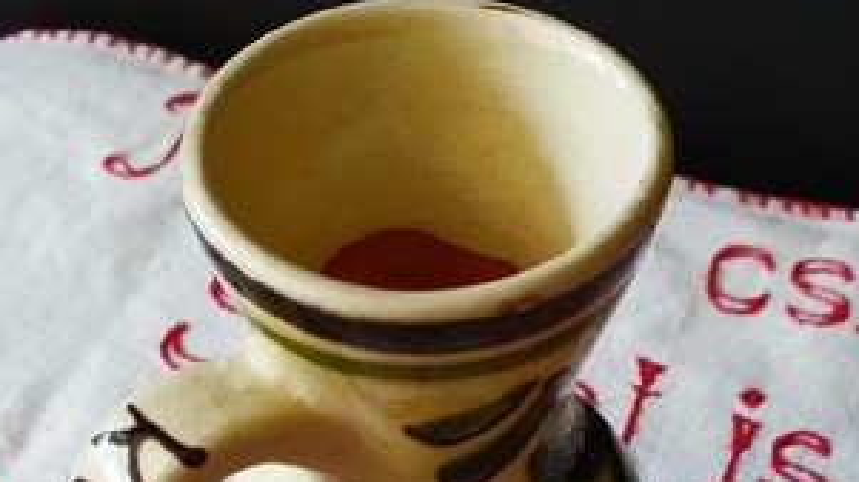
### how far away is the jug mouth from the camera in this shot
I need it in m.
0.371 meters

